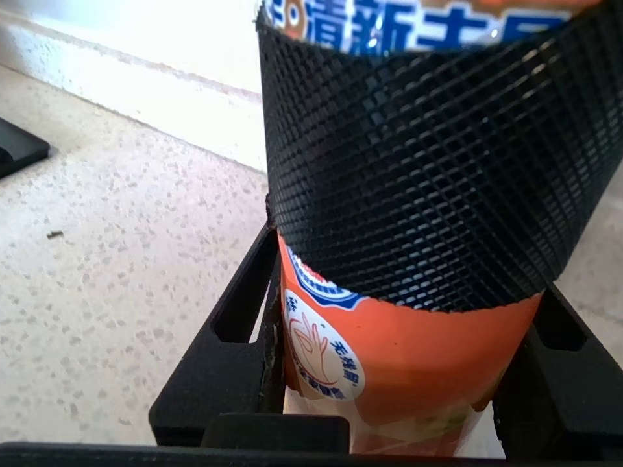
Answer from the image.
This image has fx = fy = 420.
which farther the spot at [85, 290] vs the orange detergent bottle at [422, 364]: the spot at [85, 290]
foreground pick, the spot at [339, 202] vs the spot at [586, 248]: the spot at [339, 202]
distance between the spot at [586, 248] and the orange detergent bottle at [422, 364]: 14.1 centimeters
